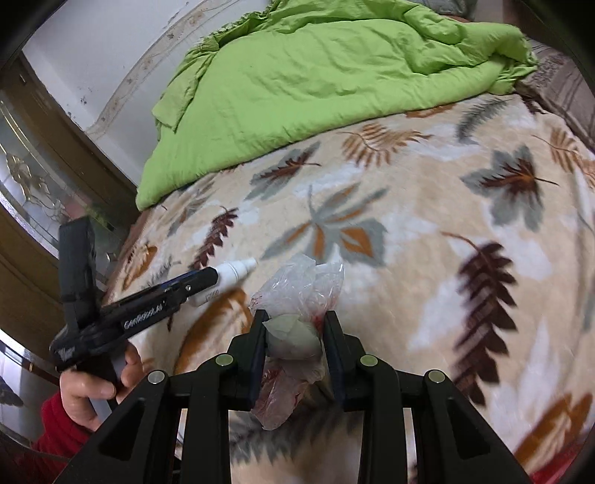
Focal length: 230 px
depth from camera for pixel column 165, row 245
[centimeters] 45.2 centimeters
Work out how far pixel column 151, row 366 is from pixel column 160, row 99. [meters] 0.829 meters
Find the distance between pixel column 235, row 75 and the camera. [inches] 17.3 inches
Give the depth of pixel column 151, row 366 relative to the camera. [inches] 10.2 inches
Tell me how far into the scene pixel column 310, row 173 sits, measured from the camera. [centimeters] 34.2 centimeters
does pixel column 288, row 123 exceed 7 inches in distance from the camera yes
